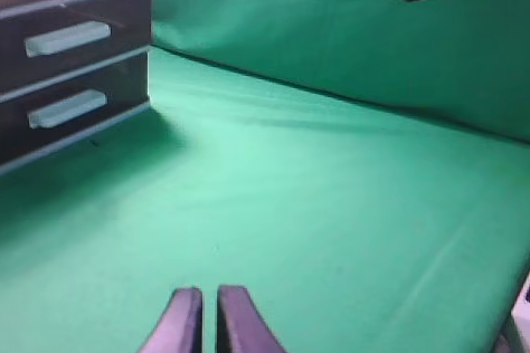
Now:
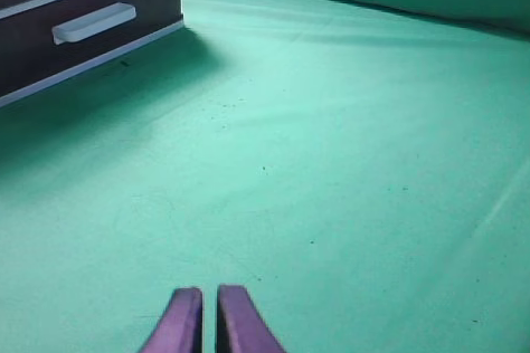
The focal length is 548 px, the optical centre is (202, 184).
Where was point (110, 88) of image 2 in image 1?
[79, 168]
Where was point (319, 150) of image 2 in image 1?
[267, 231]
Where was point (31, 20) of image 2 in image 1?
[9, 108]
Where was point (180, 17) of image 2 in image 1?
[146, 98]
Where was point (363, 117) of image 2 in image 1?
[307, 200]
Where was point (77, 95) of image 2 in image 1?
[49, 174]
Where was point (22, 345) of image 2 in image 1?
out of view
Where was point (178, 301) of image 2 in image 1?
on the gripper
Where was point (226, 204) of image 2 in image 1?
[182, 283]
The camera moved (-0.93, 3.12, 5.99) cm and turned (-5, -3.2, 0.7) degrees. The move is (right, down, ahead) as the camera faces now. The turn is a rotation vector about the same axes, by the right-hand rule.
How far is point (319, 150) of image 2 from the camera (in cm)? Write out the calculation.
Same point in image 1: (267, 231)
Lens distortion: small
With the camera's turn undone = (267, 231) rotated by (5, 3.2, -0.7) degrees = (298, 182)
Disparity in y = 182 - 150 = 32 px
Pixels from centre = 182 - 184 = -2 px
Depth = (focal length × move down - pixels from centre × move ahead) / disparity = (548 × 3.12 - (-2) × 5.99) / 32 = (1709.76 - (-11.98)) / 32 = 1721.74 / 32 = 53.8 cm
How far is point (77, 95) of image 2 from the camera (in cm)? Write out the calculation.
Same point in image 1: (49, 174)
Lens distortion: small
With the camera's turn undone = (49, 174) rotated by (5, 3.2, -0.7) degrees = (80, 128)
Disparity in y = 128 - 95 = 33 px
Pixels from centre = 128 - 184 = -56 px
Depth = (focal length × move down - pixels from centre × move ahead) / disparity = (548 × 3.12 - (-56) × 5.99) / 33 = (1709.76 - (-335.44)) / 33 = 2045.2 / 33 = 62.0 cm
